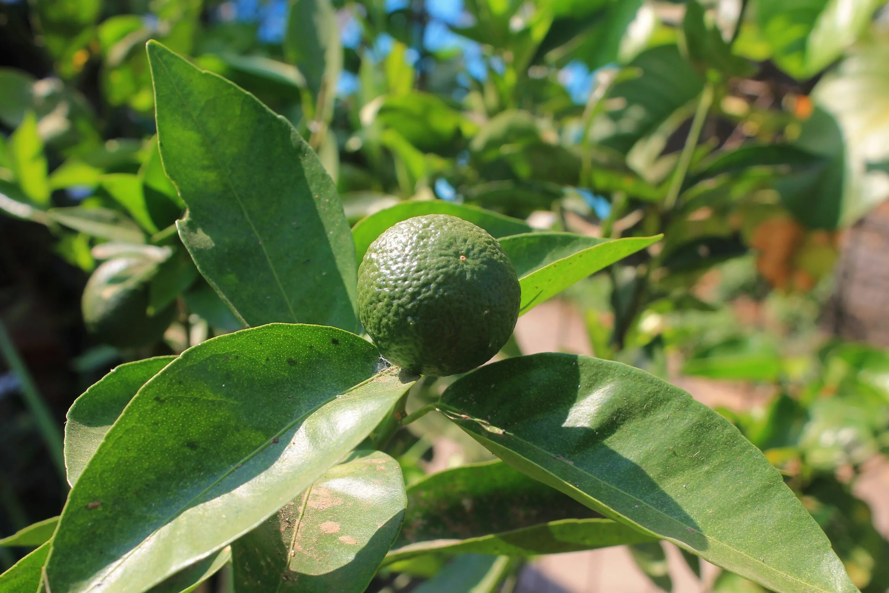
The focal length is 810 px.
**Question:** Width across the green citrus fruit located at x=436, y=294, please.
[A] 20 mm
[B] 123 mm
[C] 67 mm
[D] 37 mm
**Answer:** [D]

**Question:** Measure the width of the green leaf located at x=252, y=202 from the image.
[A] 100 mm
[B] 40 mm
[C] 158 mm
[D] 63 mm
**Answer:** [B]

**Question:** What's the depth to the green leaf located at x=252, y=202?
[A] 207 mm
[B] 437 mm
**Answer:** [A]

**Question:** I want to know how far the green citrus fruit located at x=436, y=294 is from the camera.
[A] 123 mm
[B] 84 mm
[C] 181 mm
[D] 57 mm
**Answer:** [C]

